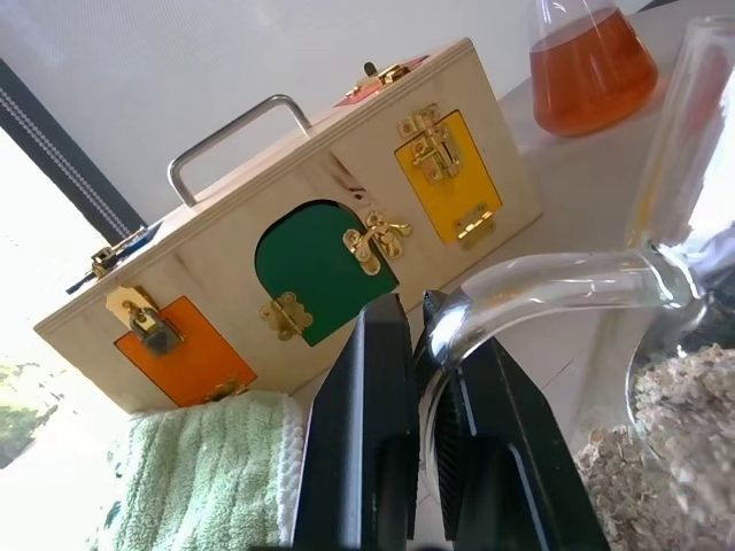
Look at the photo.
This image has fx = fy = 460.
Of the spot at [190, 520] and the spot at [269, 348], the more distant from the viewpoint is the spot at [269, 348].
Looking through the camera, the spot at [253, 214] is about 23.3 cm away.
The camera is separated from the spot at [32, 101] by 48.6 cm.
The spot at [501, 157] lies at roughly 27.8 cm from the camera.
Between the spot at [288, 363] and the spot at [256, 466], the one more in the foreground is the spot at [256, 466].
